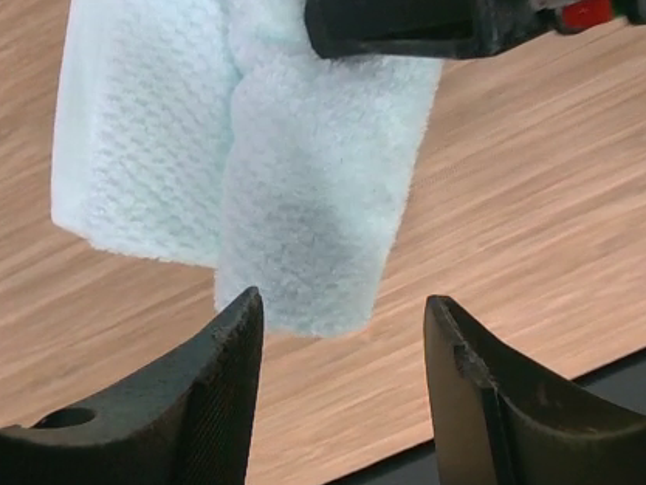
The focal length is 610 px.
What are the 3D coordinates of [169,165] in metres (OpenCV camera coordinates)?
(-0.046, -0.023, 0.185)

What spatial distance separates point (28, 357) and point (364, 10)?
0.576ft

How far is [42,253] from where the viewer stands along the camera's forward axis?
0.704ft

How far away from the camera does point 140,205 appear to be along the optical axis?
187mm

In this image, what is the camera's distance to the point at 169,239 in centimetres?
19.1

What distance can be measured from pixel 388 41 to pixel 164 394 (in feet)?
0.282

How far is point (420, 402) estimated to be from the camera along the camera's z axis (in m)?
0.235

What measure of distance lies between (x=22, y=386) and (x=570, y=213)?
210 millimetres

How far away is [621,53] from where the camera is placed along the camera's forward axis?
0.190 metres

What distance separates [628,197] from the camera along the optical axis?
20.7cm

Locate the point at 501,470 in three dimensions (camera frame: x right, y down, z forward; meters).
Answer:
(0.023, 0.029, 0.077)

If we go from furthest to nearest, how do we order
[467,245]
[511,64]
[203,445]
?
[467,245]
[511,64]
[203,445]

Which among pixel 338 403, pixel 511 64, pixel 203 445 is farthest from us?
pixel 338 403

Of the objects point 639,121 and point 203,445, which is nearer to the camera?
point 203,445

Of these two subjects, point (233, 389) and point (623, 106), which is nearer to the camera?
point (233, 389)

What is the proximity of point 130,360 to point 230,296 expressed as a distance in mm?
75

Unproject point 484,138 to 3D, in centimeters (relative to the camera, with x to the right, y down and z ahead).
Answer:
(5.4, -3.5, 20.0)

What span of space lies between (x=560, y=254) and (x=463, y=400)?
0.131 metres

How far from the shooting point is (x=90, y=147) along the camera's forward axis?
181mm

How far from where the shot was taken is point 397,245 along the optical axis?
213 millimetres

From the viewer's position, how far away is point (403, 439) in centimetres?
24.1

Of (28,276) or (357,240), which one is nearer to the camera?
(357,240)

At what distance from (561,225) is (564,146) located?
2.8 cm
